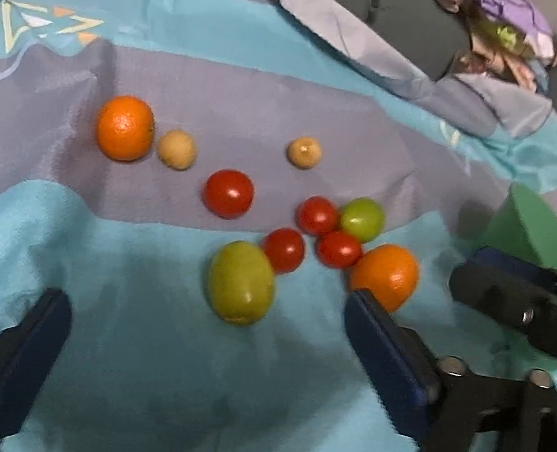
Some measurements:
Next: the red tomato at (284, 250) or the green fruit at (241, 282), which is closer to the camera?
I'd say the green fruit.
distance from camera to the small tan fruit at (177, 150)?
Roughly 219 millimeters from the viewpoint.
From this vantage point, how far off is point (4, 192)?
144 millimeters.
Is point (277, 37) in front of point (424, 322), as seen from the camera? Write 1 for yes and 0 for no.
0
